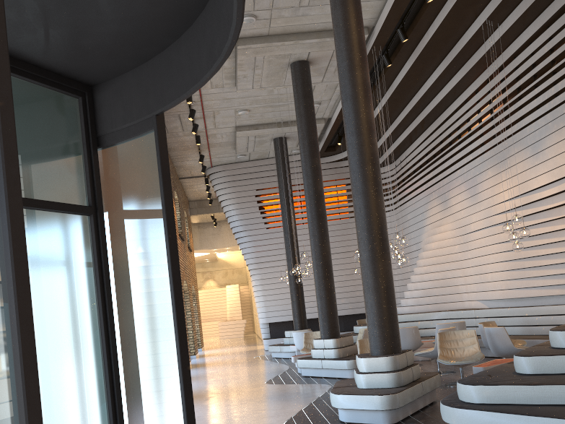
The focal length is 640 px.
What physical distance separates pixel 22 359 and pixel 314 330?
20.4 meters

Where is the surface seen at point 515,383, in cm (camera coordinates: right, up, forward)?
(198, -145, 536)

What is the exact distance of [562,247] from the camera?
10.7 m

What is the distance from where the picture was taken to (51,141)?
324 centimetres

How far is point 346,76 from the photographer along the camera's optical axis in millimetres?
7894

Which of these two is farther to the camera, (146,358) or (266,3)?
(266,3)

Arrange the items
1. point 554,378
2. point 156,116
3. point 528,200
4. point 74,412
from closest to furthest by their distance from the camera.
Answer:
point 74,412 → point 156,116 → point 554,378 → point 528,200

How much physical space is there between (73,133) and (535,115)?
892 centimetres

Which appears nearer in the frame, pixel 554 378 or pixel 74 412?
pixel 74 412

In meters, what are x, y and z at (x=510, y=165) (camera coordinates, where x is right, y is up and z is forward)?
(4.04, 0.80, 11.57)

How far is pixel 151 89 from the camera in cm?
328

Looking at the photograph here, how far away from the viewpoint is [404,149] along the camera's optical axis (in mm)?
18383

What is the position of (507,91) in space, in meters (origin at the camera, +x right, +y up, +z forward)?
(3.97, 2.11, 11.68)

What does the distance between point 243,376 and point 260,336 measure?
14.9 m

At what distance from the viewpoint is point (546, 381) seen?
5.30 meters

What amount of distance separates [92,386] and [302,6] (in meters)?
8.63

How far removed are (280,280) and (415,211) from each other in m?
4.38

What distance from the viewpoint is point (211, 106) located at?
14952mm

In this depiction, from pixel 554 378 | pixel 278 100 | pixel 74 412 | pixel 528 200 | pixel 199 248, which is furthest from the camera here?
pixel 199 248

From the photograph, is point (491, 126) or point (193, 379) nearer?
point (491, 126)

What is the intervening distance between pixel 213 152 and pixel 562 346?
14.3 m

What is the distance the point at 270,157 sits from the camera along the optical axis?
2063 centimetres

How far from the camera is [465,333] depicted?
31.2ft
